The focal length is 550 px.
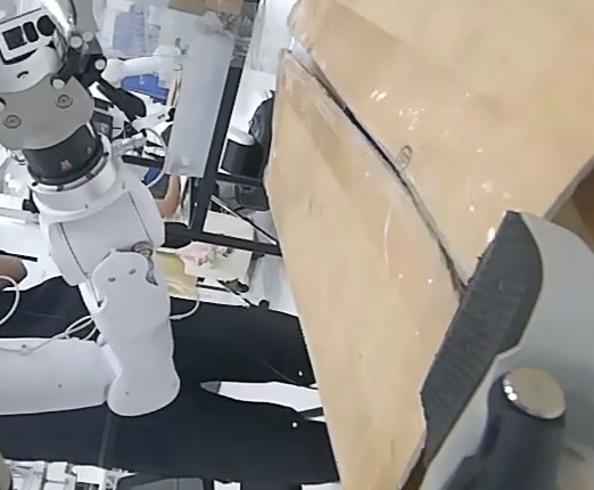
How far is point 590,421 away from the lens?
0.279 ft

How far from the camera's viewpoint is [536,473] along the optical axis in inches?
2.90

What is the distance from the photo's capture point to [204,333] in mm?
1063

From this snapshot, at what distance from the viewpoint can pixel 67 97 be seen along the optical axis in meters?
0.365

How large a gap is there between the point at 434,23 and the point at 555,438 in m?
0.163

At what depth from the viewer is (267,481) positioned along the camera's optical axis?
1.061 m

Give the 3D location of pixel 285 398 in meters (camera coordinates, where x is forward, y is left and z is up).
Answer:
(1.158, 0.037, -0.329)

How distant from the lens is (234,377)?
107.9 centimetres

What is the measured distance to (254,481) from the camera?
105.4 cm

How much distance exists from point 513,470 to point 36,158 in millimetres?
394

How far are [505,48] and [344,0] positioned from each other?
0.548ft

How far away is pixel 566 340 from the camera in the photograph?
0.277 feet

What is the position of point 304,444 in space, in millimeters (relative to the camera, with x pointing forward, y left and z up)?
(1071, -3, -387)

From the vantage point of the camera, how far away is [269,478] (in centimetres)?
105.8

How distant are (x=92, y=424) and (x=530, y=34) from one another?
951 millimetres

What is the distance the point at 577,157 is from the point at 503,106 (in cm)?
3.3

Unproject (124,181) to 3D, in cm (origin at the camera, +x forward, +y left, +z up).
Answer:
(44.2, 14.7, 4.4)
